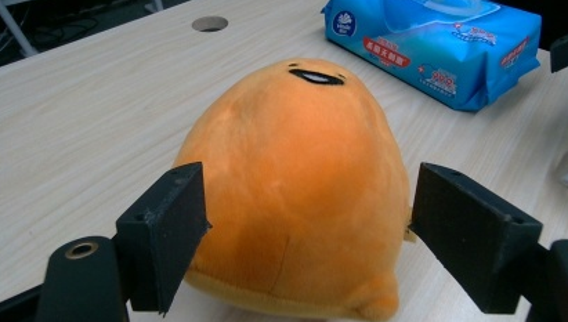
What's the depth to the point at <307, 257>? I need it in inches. 4.5 in
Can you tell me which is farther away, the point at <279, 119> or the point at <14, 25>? the point at <14, 25>
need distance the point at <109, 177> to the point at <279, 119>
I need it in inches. 7.1 in
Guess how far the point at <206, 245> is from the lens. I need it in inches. 3.9 in
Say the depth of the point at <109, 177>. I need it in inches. 9.3 in
